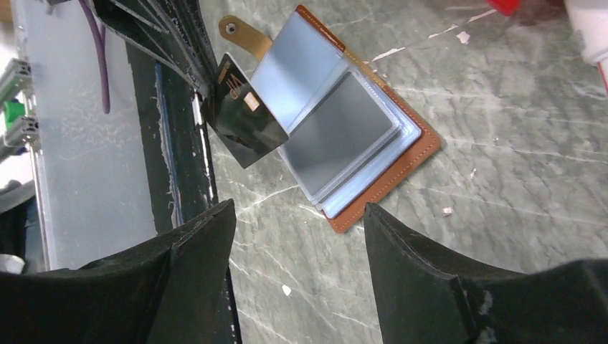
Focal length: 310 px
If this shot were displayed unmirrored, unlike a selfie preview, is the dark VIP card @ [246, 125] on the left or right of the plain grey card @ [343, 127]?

left

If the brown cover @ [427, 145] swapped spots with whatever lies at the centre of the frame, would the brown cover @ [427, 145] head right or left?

left

